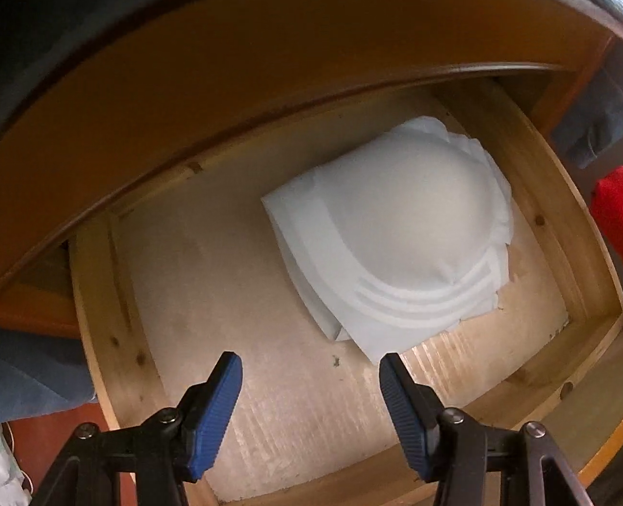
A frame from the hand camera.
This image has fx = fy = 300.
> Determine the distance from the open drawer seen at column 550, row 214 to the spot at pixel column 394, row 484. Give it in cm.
Around 22.6 cm, point to point.
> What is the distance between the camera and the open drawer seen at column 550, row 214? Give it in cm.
Somewhere near 18.1 cm.
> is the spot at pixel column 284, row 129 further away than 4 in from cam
Yes.
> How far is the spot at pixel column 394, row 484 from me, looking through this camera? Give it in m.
Estimated at 0.121 m.
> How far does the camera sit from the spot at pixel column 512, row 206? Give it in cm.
About 21.7 cm from the camera.
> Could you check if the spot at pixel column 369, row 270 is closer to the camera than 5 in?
No.
